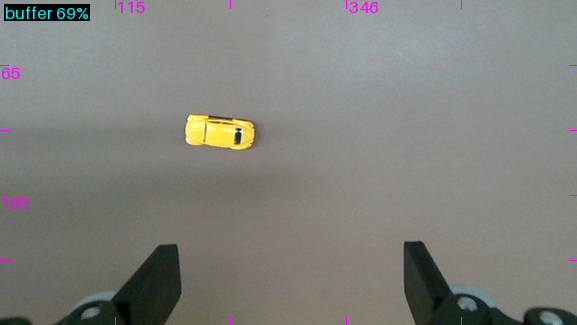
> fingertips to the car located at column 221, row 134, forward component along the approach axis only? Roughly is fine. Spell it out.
Forty-one centimetres
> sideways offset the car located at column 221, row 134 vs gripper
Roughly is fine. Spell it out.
Thirteen centimetres left
